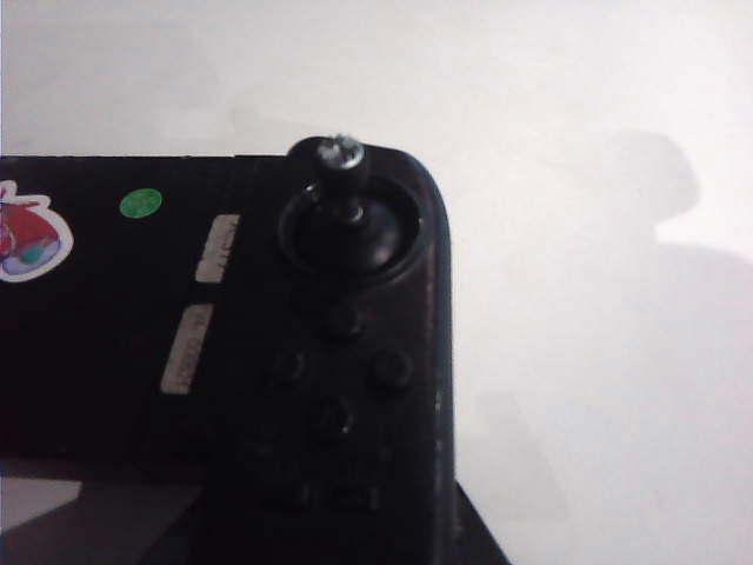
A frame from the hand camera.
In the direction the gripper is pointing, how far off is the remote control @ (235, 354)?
About 1.2 cm along the axis.
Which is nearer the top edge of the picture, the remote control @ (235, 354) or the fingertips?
The remote control @ (235, 354) is closer to the top edge than the fingertips.
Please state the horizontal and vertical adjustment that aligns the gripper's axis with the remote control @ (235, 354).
Shift 1.8 cm to the left and 2.1 cm up.
